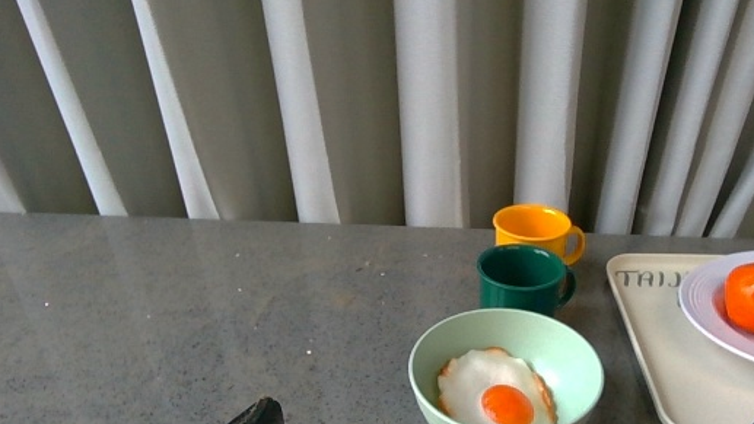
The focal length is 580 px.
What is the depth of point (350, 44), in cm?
60.4
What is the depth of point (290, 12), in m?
0.55
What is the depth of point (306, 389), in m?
0.45
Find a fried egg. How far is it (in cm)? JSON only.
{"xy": [492, 391], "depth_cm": 41.3}
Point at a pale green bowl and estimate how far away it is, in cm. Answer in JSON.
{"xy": [563, 357], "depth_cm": 43.2}
